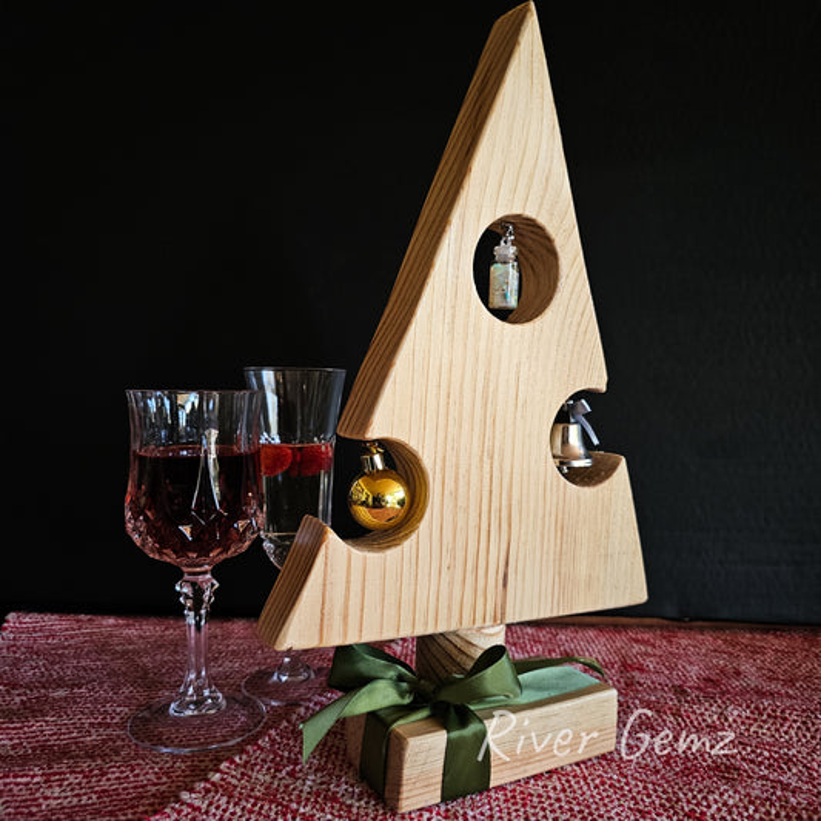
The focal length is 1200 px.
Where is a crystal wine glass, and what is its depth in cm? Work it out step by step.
Position in the image: (193, 538)
Edge pixels: (193, 393), (196, 747)
Apparent span = √((196 - 193)² + (747 - 393)²) = 354 px
Physical span ≈ 17.3 cm
Distance = focal length × physical span / apparent span = 1200 × 17.3 / 354 = 58.6 cm
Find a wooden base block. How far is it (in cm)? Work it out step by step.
Position in the image: (506, 744)
Edge pixels: (351, 763), (613, 720)
Apparent span = √((613 - 351)² + (763 - 720)²) = 266 px
Physical span ≈ 11.9 cm
Distance = focal length × physical span / apparent span = 1200 × 11.9 / 266 = 53.7 cm
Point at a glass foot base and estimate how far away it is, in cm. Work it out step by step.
Position in the image: (196, 727)
Edge pixels: (128, 733), (264, 718)
Apparent span = √((264 - 128)² + (733 - 718)²) = 137 px
Physical span ≈ 6.6 cm
Distance = focal length × physical span / apparent span = 1200 × 6.6 / 137 = 57.8 cm
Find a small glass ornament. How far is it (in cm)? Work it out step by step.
Position in the image: (378, 492)
Edge pixels: (371, 442), (382, 529)
Apparent span = √((382 - 371)² + (529 - 442)²) = 88 px
Physical span ≈ 3.9 cm
Distance = focal length × physical span / apparent span = 1200 × 3.9 / 88 = 53.2 cm
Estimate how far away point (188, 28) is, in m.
0.718
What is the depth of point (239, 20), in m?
0.720
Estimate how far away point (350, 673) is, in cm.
54.2
